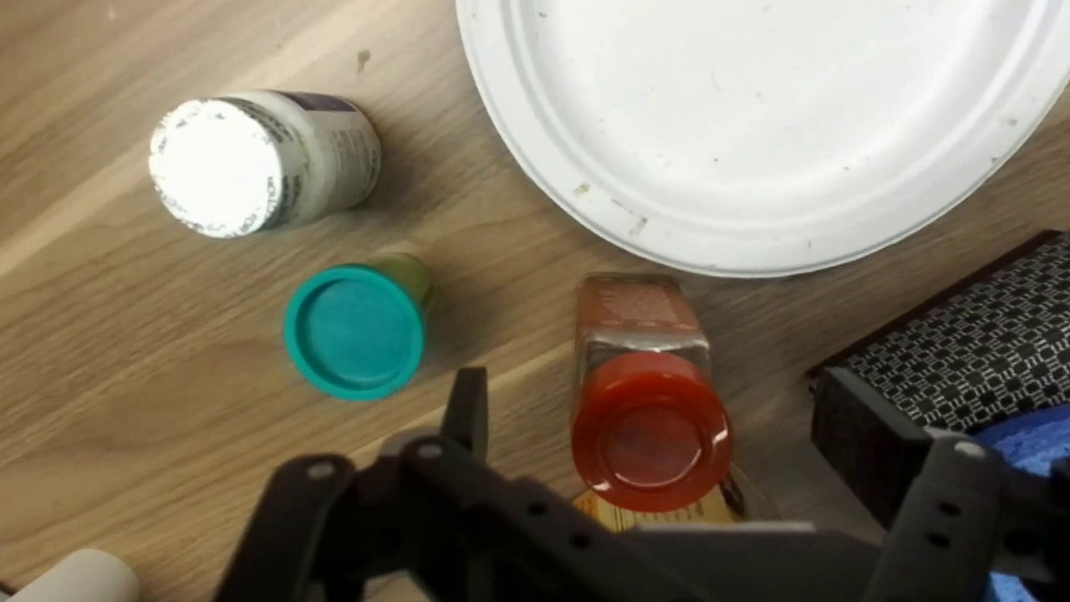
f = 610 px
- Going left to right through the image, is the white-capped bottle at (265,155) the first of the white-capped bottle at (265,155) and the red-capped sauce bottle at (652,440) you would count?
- Yes
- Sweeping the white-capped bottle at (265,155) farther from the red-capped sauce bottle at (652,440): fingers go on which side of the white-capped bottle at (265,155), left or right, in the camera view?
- Right
